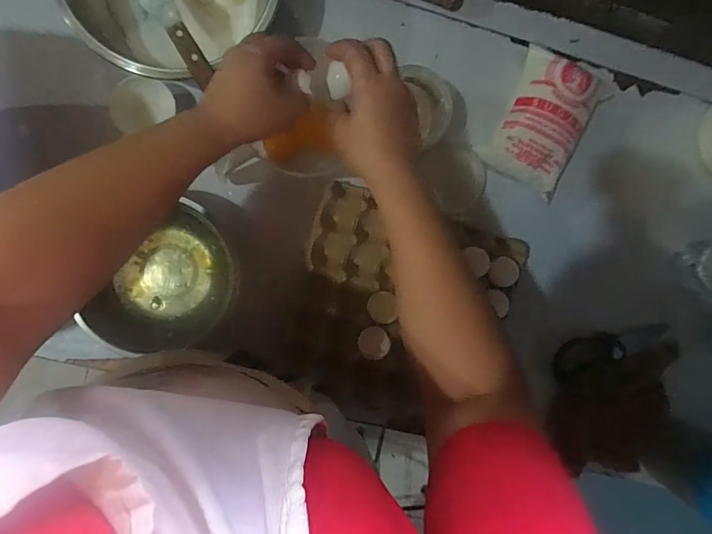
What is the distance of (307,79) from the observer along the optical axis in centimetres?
43.4

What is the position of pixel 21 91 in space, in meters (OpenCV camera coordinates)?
(-0.465, -0.244, 0.569)

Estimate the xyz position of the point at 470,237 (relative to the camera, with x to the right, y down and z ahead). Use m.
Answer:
(0.162, -0.043, 0.634)

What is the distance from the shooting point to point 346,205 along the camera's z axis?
609 mm

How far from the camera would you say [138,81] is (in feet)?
1.745

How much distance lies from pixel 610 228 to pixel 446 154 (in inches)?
12.48

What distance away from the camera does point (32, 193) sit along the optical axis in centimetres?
28.2

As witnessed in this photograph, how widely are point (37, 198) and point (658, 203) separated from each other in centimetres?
81.1

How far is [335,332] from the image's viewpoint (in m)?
0.588

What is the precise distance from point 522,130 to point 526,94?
6.0 centimetres

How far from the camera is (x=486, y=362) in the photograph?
1.269ft

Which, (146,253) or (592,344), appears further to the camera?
(592,344)

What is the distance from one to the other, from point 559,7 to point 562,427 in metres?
0.614

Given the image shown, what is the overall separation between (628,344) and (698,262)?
0.527ft

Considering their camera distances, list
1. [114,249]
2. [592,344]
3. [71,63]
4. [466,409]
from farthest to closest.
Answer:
1. [592,344]
2. [71,63]
3. [466,409]
4. [114,249]

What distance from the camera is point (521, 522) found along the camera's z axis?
0.934 feet

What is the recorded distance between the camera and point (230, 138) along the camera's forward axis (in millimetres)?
383

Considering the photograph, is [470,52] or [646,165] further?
[646,165]

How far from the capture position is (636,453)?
2.372 ft

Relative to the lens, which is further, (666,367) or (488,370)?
(666,367)

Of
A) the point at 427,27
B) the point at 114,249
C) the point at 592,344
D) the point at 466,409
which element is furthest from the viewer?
the point at 592,344

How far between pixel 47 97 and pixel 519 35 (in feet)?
2.263

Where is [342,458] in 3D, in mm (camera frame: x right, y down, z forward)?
(-9, 118, 276)
